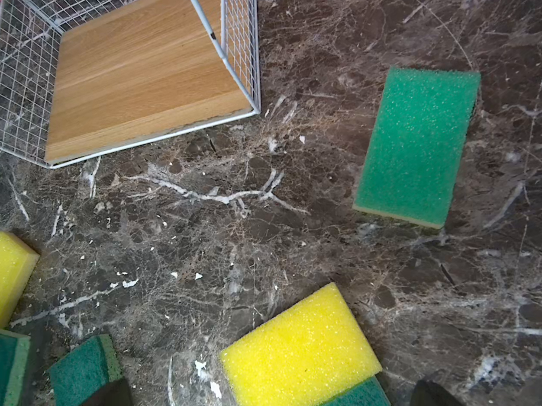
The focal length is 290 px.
> Which way would a fan aimed from the yellow sponge at [304, 357] at the paler green sponge at [88, 368] push the air, left or right as seen by the camera?
Left.
> If the centre marker had to be moved to sit on the paler green sponge at [88, 368], should the marker go right or left?
Left.
